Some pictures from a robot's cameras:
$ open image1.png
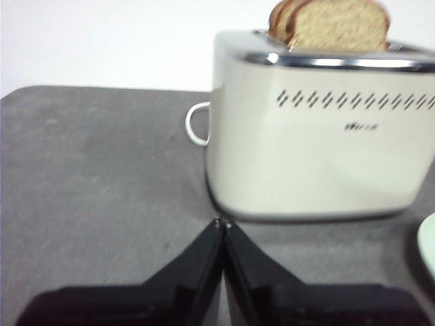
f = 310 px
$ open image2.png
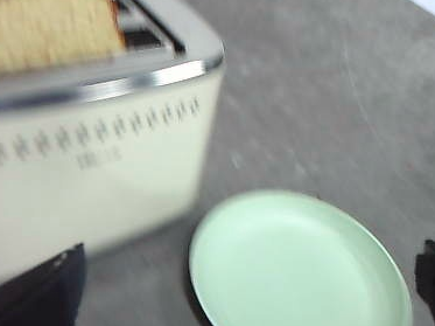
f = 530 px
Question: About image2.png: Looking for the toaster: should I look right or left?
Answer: Left

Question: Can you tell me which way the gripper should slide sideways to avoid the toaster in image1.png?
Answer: Left

